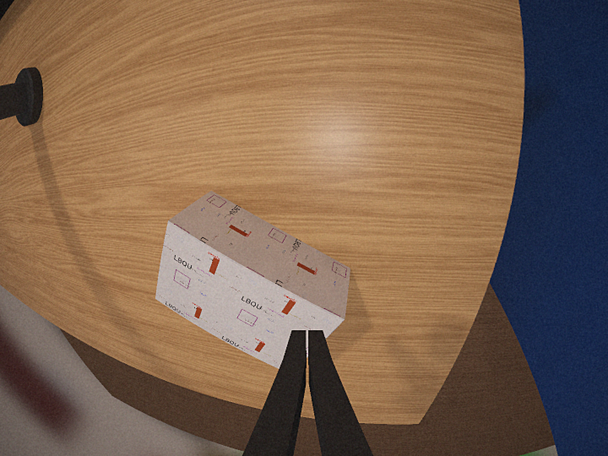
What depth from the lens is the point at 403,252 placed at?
0.226 m

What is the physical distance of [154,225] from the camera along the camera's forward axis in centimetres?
27.1

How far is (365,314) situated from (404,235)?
96 mm

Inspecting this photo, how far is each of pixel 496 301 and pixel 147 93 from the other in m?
1.717

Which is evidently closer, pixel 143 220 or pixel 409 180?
pixel 409 180

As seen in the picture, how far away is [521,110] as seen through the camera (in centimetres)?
15.1

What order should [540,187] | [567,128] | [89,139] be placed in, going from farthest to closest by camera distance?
[540,187] → [567,128] → [89,139]

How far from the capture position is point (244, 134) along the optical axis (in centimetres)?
20.8

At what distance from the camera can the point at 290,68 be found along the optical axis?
178mm

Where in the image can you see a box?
[247, 279]

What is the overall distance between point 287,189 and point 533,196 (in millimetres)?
598

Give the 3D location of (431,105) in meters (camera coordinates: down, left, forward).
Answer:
(-0.088, -0.092, 0.169)

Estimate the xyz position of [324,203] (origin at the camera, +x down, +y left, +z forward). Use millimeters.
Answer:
(-20, -17, 221)

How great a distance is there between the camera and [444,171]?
0.188 m

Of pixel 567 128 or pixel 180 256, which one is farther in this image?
pixel 567 128

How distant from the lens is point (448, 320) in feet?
0.814

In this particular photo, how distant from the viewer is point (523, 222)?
51.6 cm

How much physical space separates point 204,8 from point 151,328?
0.427 m
